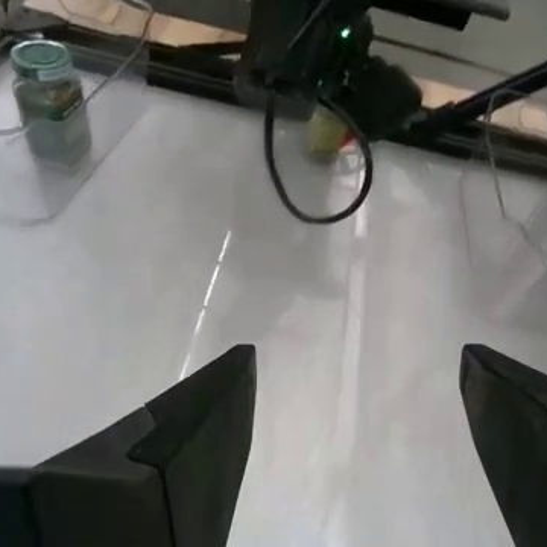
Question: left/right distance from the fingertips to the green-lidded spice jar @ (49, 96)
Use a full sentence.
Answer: To line the gripper up with the green-lidded spice jar @ (49, 96), it needs to move 23.9 cm to the left.

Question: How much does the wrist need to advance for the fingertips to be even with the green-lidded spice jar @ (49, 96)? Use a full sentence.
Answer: In the gripper's forward direction, the gap from the tips to the green-lidded spice jar @ (49, 96) measures 34.7 cm.

